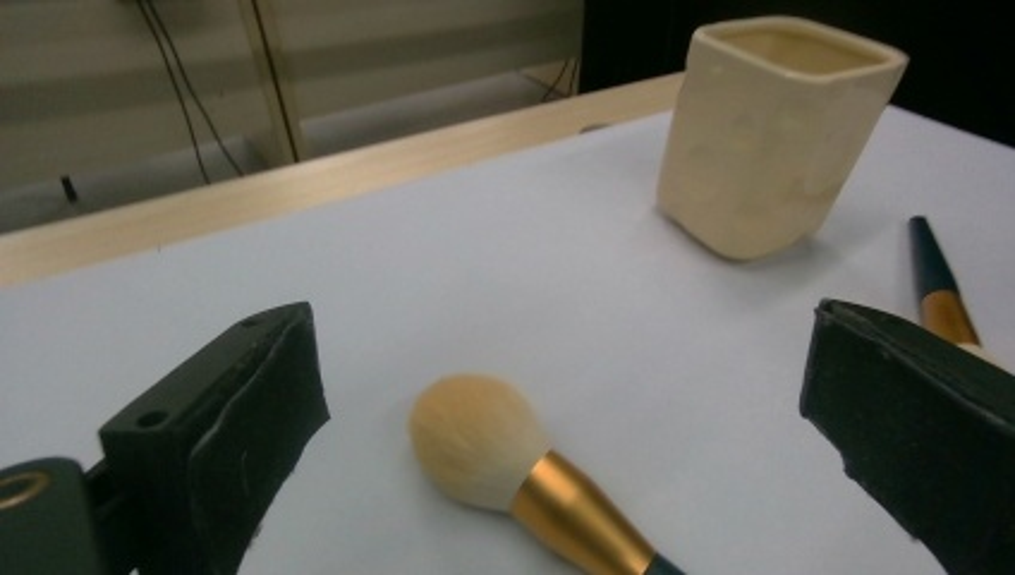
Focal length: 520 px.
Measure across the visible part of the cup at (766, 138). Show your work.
Physical size ≈ 9.7 cm
Edge pixels: (676, 108), (853, 167)
Size in the image = √((853 − 676)² + (167 − 108)²) = 187 px
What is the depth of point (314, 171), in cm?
39.7
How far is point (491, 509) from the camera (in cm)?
18.1
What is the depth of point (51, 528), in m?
0.049
